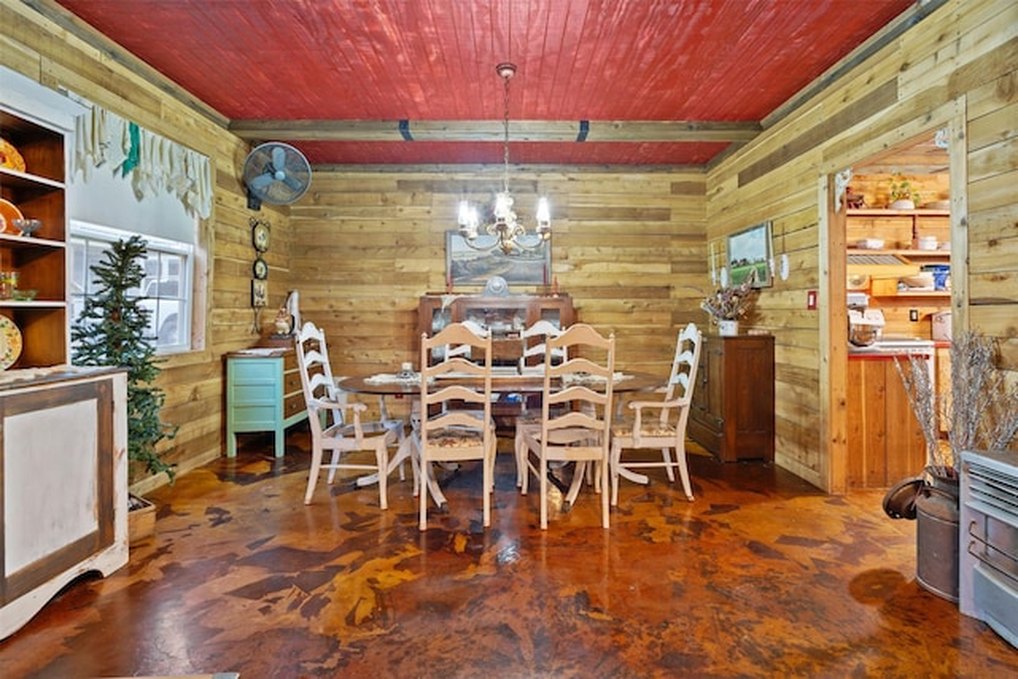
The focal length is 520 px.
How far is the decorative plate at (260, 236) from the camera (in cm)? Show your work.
Edge pixels: (260, 221), (260, 253)
True size ≈ 28.2 cm
Size in pixels = 253 − 221 = 32 px
Distance from the camera = focal length × true size ÷ size in pixels = 520 × 28.2 ÷ 32 = 458.2 cm
